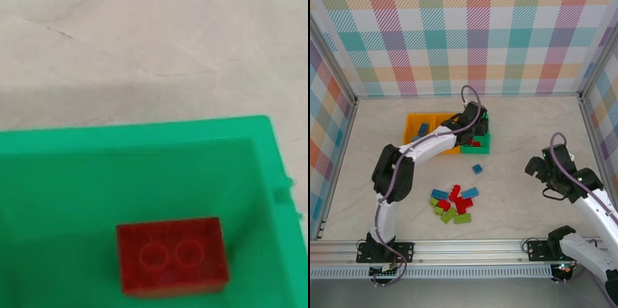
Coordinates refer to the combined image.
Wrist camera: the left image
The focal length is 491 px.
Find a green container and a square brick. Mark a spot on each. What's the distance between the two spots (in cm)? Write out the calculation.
Green container: pixel (102, 141), depth ≈ 17.7 cm
Square brick: pixel (172, 255), depth ≈ 22.0 cm
Difference in the image plane ≈ 5.0 cm
Depth difference = 22.0 − 17.7 = 4.3 cm
Distance = √(difference in the image plane² + depth difference²) = √(5.0² + 4.3²) = 6.6 cm
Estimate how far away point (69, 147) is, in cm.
17.4
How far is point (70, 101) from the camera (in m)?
0.272
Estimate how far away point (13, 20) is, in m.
0.288
